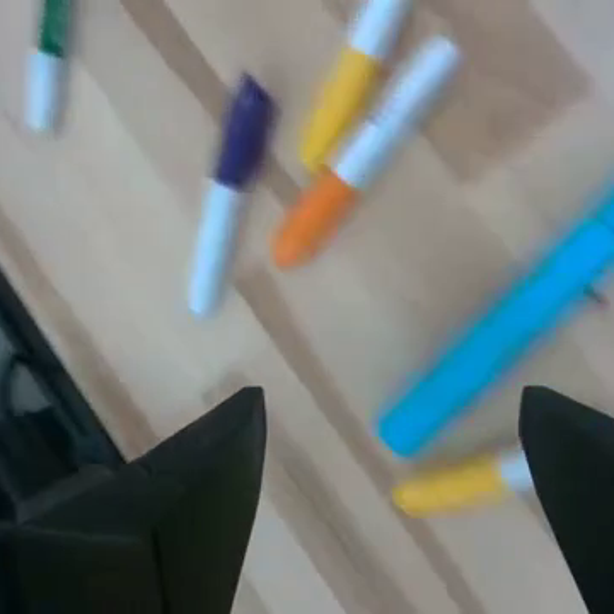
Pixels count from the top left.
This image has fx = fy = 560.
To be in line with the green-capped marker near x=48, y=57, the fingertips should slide 12 cm left.
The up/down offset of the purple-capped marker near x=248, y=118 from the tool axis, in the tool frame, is 5 cm up.
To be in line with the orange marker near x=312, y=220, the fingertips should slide 2 cm left.
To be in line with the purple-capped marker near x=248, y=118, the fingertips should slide 4 cm left.
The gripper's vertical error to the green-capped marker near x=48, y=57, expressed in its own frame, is 7 cm up.
